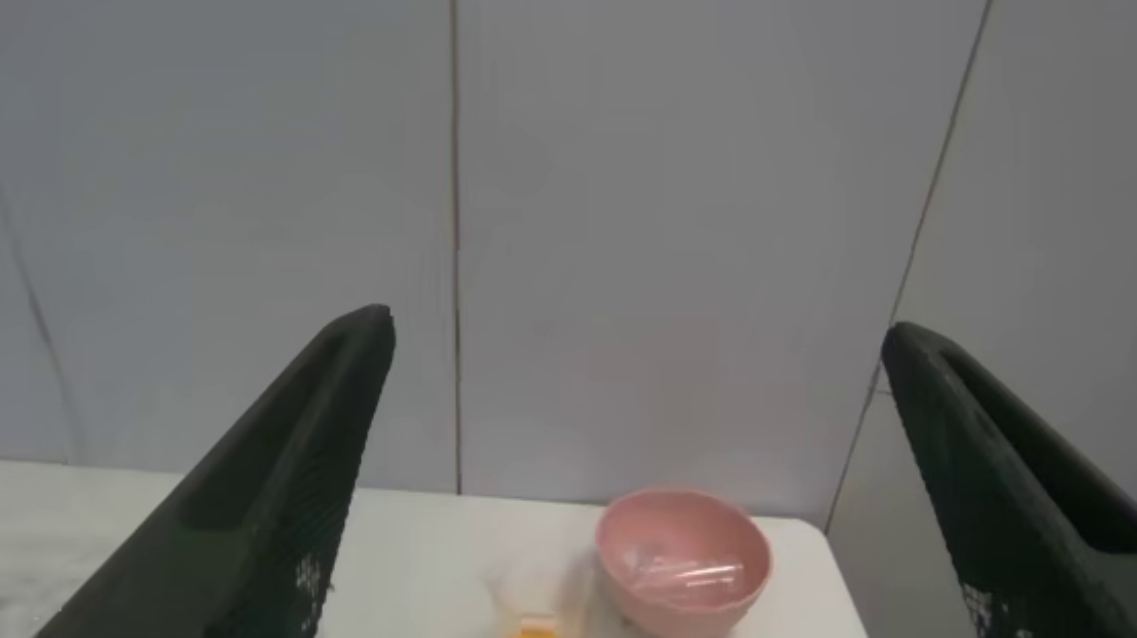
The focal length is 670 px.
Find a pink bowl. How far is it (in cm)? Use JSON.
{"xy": [676, 520], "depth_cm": 63.0}
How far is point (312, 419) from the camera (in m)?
0.089
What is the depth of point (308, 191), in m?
0.568
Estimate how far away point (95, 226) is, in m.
0.587
